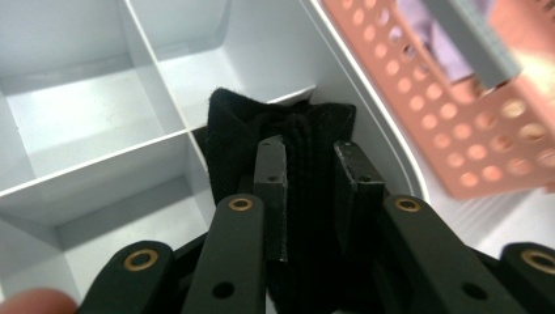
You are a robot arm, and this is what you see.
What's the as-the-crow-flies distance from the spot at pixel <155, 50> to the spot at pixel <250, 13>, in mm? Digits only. 64
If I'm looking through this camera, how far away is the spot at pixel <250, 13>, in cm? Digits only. 15.0
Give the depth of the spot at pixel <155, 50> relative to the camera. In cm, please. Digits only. 17.0
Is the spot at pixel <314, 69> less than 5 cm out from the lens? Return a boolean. False
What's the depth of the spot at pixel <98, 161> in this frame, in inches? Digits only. 3.5
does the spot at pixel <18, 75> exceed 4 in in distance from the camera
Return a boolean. True
